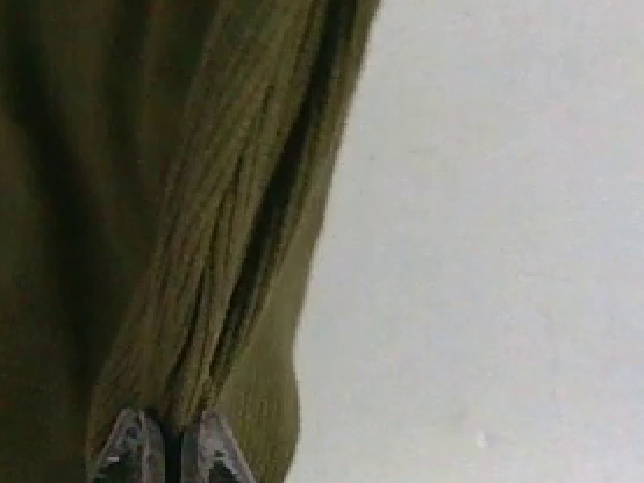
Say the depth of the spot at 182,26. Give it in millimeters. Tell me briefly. The estimated depth of the spot at 182,26 from the camera is 184 millimeters.
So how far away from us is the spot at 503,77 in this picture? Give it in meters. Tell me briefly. Measured from the camera, the spot at 503,77 is 0.208 meters away.
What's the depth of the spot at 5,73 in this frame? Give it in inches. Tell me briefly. Measured from the camera, the spot at 5,73 is 7.3 inches away.
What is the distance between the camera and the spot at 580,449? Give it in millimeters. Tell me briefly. In camera coordinates, the spot at 580,449 has a depth of 209 millimeters.
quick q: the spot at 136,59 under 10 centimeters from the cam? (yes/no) no
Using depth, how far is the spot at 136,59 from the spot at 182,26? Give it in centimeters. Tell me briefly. The Euclidean distance from the spot at 136,59 to the spot at 182,26 measures 1.1 centimeters.
